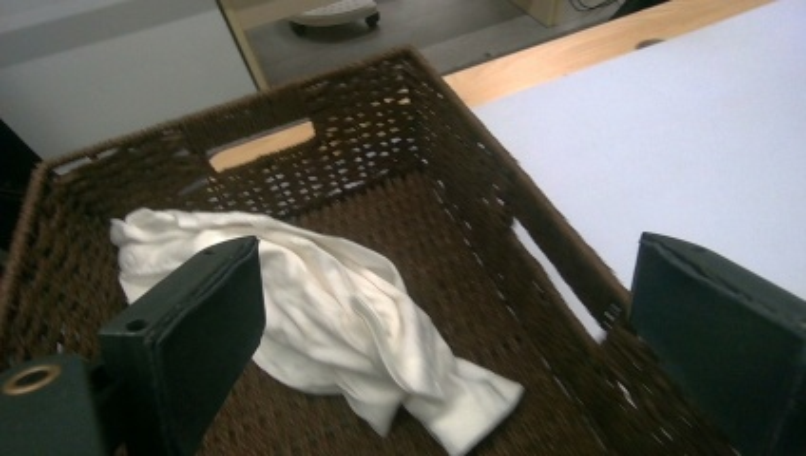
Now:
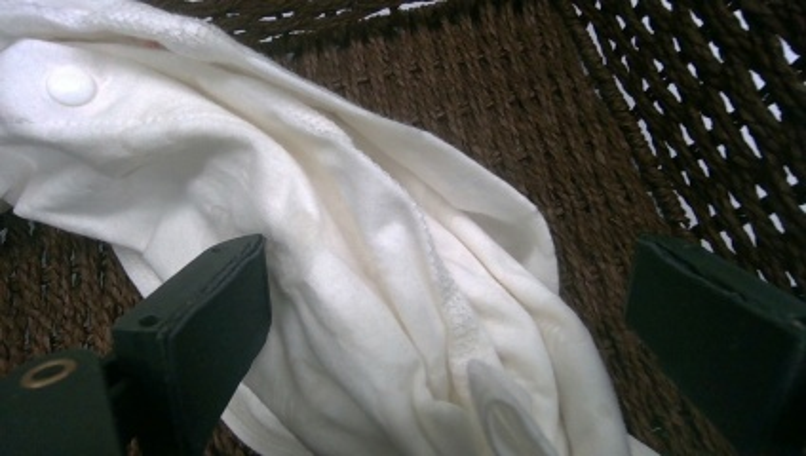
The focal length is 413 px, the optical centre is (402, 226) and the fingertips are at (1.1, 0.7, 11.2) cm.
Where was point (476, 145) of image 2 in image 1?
[386, 245]
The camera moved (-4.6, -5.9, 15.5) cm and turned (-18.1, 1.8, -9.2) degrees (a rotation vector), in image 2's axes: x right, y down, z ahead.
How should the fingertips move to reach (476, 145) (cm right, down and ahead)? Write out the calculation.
Same point in image 1: (386, 245)
Lens distortion: small
With the camera's turn undone = (386, 245) rotated by (18.1, -1.8, 9.2) degrees = (380, 108)
Shift in x = 380 - 476 = -96 px
Pixels from centre = 380 - 402 = -22 px
Depth = (focal length * move right - pixels from centre * move ahead) / shift = (413 * (-4.6) - (-22) * 15.5) / (-96) = (-1899.8 - (-341)) / (-96) = -1558.8 / (-96) = 16.2 cm
Right of the camera = (x - centre x) * depth / focal length = (476 - 402) * 16.2 / 413 = 2.9 cm
Down from the camera = (y - centre y) * depth / focal length = (145 - 226) * 16.2 / 413 = -3.2 cm
From the fingertips = (right, down, depth) - fingertips = (2.9, -3.2, 16.2) - (1.1, 0.7, 11.2) = (1.8, -3.9, 5.0) cm
Would closing now pinch that exact spot? no
